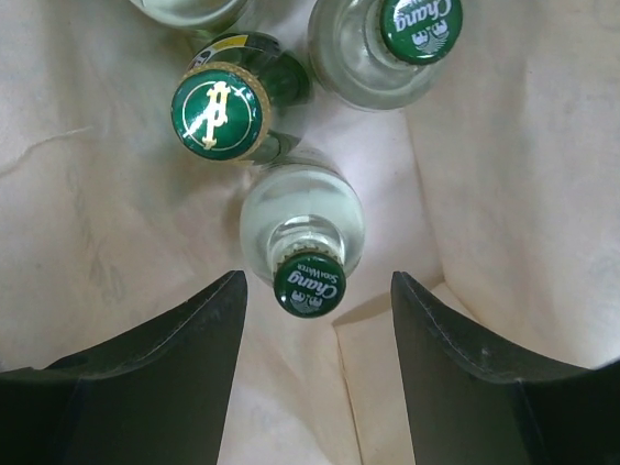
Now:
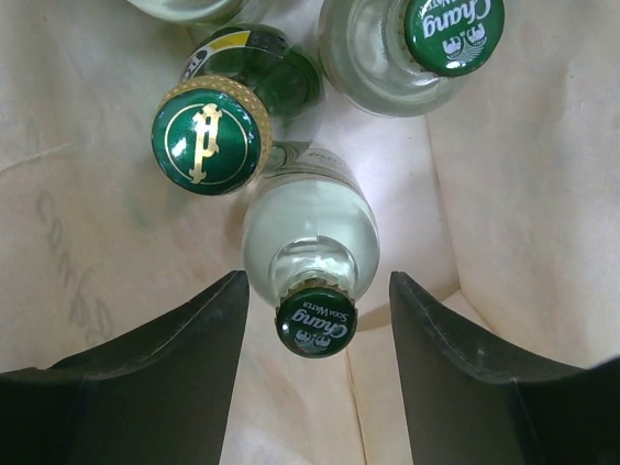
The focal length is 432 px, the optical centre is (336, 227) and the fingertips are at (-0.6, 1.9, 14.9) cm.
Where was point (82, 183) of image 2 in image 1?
[99, 164]
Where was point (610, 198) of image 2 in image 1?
[567, 176]
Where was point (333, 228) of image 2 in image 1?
[323, 207]
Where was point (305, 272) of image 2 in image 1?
[299, 242]
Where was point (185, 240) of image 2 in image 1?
[186, 226]
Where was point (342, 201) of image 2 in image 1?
[331, 186]
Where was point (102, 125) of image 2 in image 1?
[114, 118]
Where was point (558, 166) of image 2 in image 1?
[523, 152]
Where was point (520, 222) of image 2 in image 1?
[493, 208]
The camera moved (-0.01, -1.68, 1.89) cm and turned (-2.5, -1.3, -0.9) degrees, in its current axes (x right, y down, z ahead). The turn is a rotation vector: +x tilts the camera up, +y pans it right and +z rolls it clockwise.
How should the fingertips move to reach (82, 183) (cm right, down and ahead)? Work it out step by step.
Same point in image 1: (99, 164)
Lens distortion: small
Corrected for the turn = (99, 164) rotated by (2.5, 1.3, 0.9) degrees = (111, 142)
Shift in y = 142 - 183 = -41 px
Pixels from centre = 142 - 227 = -85 px
Depth = (focal length * move down - pixels from centre * move ahead) / shift = (432 * (-1.68) - (-85) * 1.89) / (-41) = (-725.76 - (-160.65)) / (-41) = -565.11 / (-41) = 13.8 cm
Right of the camera = (x - centre x) * depth / focal length = (82 - 336) * 13.8 / 432 = -8.1 cm
Down from the camera = (y - centre y) * depth / focal length = (183 - 227) * 13.8 / 432 = -1.4 cm
Offset = (right, down, depth) - fingertips = (-8.1, -1.4, 13.8) - (-0.6, 1.9, 14.9) = (-7.5, -3.3, -1.1) cm
Between the fingers? no
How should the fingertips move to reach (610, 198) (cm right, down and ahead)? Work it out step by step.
Same point in image 1: (567, 176)
Lens distortion: small
Corrected for the turn = (567, 176) rotated by (2.5, 1.3, 0.9) degrees = (582, 160)
Shift in y = 160 - 198 = -38 px
Pixels from centre = 160 - 227 = -67 px
Depth = (focal length * move down - pixels from centre * move ahead) / shift = (432 * (-1.68) - (-67) * 1.89) / (-38) = (-725.76 - (-126.63)) / (-38) = -599.13 / (-38) = 15.8 cm
Right of the camera: about 10.2 cm
Down from the camera: about -1.1 cm
Offset = (right, down, depth) - fingertips = (10.2, -1.1, 15.8) - (-0.6, 1.9, 14.9) = (10.8, -3.0, 0.9) cm
Between the fingers? no
